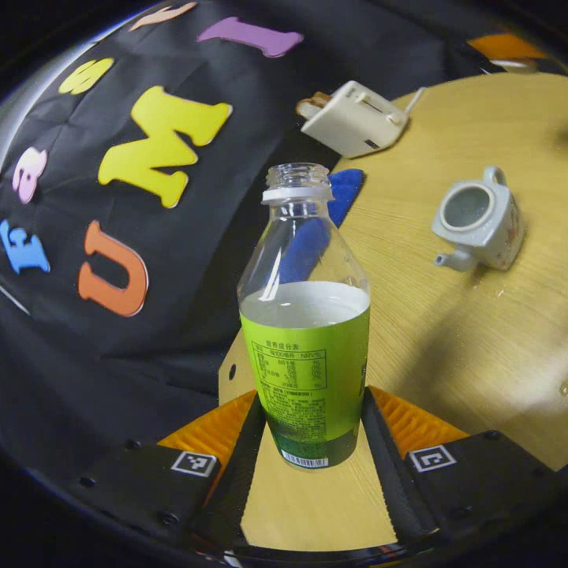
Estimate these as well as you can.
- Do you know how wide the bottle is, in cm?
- 5.1 cm
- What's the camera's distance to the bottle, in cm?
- 9.2 cm
